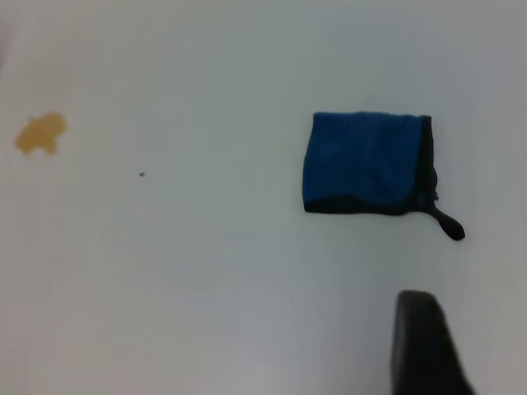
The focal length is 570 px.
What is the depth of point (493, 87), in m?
0.599
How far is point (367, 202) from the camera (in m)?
0.527
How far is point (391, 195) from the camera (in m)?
0.530
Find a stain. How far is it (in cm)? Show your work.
Location: (43, 130)
Edge pixels: (20, 133), (62, 133)
Size in pixels = 62 - 20 = 42 px
Physical size: about 4.2 cm
Distance = focal length * physical size / size in pixels = 570 * 4.2 / 42 = 57.0 cm
